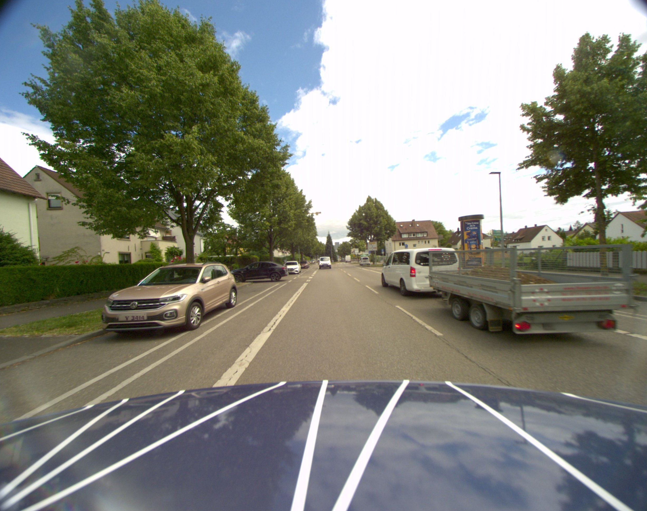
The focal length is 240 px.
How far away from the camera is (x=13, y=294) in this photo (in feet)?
25.6

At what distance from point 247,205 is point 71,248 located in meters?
22.5

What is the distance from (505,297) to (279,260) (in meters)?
46.6

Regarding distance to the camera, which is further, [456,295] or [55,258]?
[55,258]

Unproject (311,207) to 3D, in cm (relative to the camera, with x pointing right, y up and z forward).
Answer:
(-138, 577, 2879)

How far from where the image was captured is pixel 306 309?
791 centimetres

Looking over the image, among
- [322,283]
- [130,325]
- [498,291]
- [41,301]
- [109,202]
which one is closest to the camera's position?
[498,291]

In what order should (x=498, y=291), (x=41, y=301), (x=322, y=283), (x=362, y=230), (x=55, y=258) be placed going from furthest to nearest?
(x=362, y=230)
(x=55, y=258)
(x=322, y=283)
(x=41, y=301)
(x=498, y=291)

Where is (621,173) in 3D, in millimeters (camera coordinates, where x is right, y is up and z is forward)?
(10978, 3024, 8760)

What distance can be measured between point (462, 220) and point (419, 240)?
2484 inches

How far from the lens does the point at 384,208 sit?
142 ft

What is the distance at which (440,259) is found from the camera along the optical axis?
23.2 feet

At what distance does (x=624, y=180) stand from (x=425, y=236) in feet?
225

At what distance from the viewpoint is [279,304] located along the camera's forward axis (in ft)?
29.4

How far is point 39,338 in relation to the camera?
5.39m

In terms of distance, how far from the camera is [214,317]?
7.37m

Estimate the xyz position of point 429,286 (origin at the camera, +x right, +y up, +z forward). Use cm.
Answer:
(315, -93, 704)

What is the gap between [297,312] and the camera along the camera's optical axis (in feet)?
25.3

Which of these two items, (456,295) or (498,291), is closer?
(498,291)

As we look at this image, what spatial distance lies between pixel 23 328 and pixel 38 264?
1019cm

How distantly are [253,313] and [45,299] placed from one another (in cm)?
782

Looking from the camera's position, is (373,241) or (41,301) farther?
(373,241)

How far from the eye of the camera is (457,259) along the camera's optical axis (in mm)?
5365
